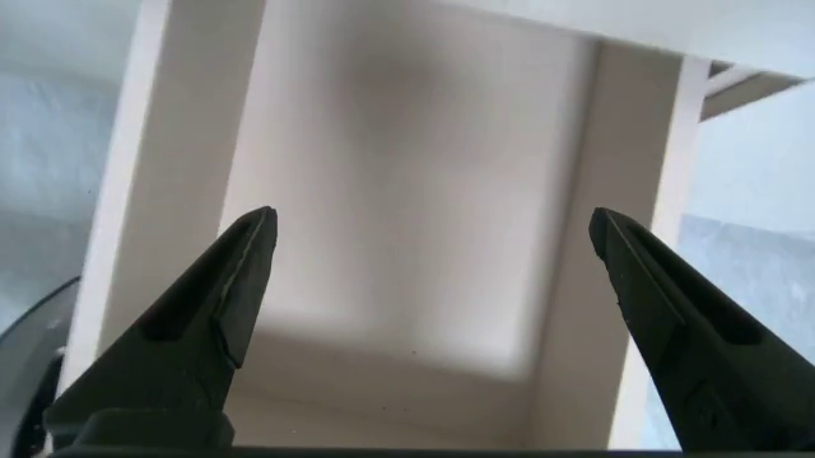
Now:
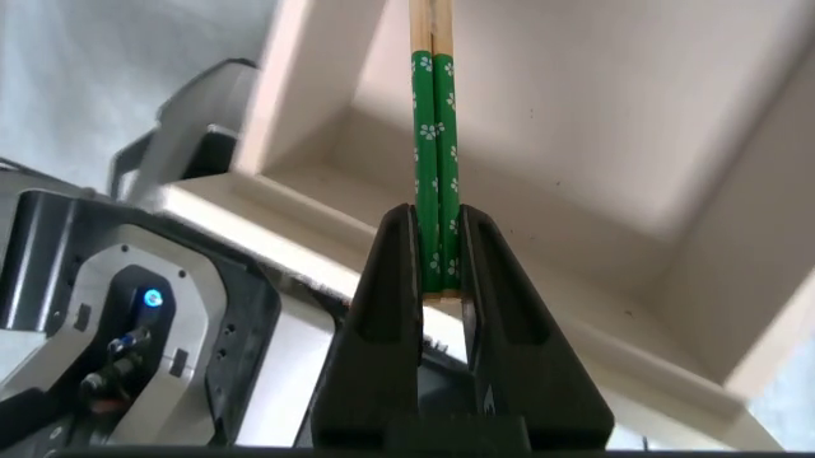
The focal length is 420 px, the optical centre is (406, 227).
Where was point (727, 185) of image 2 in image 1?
[548, 325]
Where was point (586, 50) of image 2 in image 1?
[408, 229]
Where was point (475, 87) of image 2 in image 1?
[319, 276]
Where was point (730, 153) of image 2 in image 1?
[544, 295]
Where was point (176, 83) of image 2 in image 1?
[25, 290]
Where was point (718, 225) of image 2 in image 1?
[550, 366]
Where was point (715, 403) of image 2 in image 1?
out of view
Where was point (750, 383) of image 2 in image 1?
out of view
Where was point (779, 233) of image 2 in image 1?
[585, 377]
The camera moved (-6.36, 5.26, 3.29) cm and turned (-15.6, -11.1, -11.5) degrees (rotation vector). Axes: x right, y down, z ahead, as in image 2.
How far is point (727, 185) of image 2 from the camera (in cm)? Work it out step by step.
In image 1: (548, 325)
Lens distortion: small
Corrected for the turn = (548, 325) rotated by (15.6, 11.1, 11.5) degrees = (626, 248)
Disparity in x = 626 - 727 = -101 px
Pixels from centre = 626 - 406 = 220 px
Depth = (focal length * move right - pixels from centre * move ahead) / disparity = (420 * (-6.36) - 220 * 3.29) / (-101) = (-2671.2 - 723.8) / (-101) = -3395 / (-101) = 33.6 cm
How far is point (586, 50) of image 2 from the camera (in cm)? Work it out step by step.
In image 1: (408, 229)
Lens distortion: small
Corrected for the turn = (408, 229) rotated by (15.6, 11.1, 11.5) degrees = (504, 120)
Disparity in x = 504 - 586 = -82 px
Pixels from centre = 504 - 406 = 98 px
Depth = (focal length * move right - pixels from centre * move ahead) / disparity = (420 * (-6.36) - 98 * 3.29) / (-82) = (-2671.2 - 322.42) / (-82) = -2993.62 / (-82) = 36.5 cm
